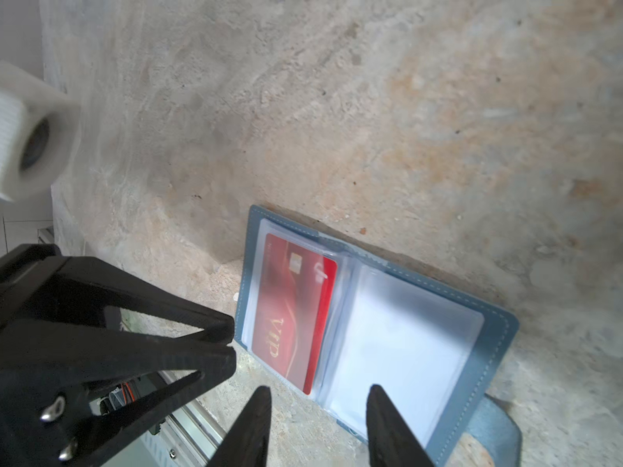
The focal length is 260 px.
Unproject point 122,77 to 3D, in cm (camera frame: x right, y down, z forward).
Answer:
(-18.1, -14.0, 26.4)

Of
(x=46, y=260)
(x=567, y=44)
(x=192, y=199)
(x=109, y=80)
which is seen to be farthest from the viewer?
(x=109, y=80)

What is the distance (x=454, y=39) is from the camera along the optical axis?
116 mm

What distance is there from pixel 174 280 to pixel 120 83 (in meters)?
0.186

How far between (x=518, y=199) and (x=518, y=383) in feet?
0.250

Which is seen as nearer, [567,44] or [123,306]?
[567,44]

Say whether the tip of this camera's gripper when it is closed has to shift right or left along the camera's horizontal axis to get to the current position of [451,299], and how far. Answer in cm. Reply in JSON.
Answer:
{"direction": "right", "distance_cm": 6.4}

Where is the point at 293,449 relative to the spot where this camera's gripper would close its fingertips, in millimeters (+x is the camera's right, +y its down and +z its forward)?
(-14, 98, 100)

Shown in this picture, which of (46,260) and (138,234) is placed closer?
(46,260)

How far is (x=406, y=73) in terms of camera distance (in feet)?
0.416

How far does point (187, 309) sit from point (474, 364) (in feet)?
0.455

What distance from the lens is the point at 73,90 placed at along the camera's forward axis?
328 millimetres

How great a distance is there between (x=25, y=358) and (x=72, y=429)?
0.039 m

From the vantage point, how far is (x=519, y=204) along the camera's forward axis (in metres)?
0.107

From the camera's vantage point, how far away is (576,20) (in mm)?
96

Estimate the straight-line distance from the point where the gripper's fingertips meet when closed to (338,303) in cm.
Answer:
6.3

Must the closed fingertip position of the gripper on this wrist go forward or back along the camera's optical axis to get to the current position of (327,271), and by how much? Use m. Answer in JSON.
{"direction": "forward", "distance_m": 0.056}

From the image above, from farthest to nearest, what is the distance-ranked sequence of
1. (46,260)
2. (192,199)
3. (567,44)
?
1. (192,199)
2. (46,260)
3. (567,44)

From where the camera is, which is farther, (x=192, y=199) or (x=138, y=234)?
(x=138, y=234)

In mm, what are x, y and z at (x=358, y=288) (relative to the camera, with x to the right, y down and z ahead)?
(26, 29, 141)

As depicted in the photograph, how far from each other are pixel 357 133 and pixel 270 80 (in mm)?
69

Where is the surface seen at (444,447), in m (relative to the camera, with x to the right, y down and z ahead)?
(0.069, 0.103, 0.127)

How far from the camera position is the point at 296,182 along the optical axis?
0.547 feet

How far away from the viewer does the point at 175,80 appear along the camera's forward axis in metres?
0.221

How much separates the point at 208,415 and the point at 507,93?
31.4 centimetres

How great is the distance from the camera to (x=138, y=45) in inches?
9.62

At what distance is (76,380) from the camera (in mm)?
85
